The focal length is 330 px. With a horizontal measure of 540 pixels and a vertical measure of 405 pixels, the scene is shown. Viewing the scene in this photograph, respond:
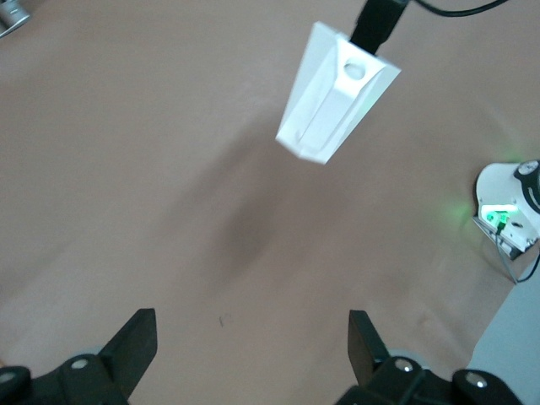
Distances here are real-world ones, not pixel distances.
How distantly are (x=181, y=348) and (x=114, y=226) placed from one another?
0.845 ft

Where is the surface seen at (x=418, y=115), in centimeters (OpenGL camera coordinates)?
(34.3, 21.4, -76.7)

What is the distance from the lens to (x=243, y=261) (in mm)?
647

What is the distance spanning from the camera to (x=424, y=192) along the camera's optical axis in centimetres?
75.6

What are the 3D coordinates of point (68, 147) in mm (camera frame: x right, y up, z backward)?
(-370, 107, -588)

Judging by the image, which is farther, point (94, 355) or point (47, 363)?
point (47, 363)

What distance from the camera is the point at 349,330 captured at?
150 millimetres

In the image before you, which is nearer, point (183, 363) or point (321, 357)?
point (183, 363)

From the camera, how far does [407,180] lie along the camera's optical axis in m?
0.75

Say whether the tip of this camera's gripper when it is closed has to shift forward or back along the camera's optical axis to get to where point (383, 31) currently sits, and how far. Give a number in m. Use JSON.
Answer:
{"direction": "forward", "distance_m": 0.189}

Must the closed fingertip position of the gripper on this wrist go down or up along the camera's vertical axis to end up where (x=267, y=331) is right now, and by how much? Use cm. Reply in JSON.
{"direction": "down", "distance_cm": 18.6}

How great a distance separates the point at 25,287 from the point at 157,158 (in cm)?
31.5

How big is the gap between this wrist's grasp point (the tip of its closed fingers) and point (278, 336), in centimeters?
52.7

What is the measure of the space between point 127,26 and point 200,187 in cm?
34.2

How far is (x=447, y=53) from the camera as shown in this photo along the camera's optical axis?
0.80m

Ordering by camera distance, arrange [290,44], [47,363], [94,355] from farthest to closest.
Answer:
[290,44] → [47,363] → [94,355]

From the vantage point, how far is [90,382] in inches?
3.70

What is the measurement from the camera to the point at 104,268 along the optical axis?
1.924 ft

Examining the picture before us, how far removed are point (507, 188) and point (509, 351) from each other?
0.40 metres

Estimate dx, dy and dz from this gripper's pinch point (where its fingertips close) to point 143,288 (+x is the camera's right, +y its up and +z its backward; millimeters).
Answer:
(-228, -89, -435)

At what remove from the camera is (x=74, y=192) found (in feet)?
1.92

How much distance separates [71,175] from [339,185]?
522 millimetres

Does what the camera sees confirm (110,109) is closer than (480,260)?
Yes

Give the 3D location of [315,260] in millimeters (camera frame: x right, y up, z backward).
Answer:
(88, -113, -682)

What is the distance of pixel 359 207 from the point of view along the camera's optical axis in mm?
714

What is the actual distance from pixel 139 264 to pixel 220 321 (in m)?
0.19

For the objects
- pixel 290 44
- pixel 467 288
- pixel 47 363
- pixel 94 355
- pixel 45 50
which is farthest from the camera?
pixel 467 288
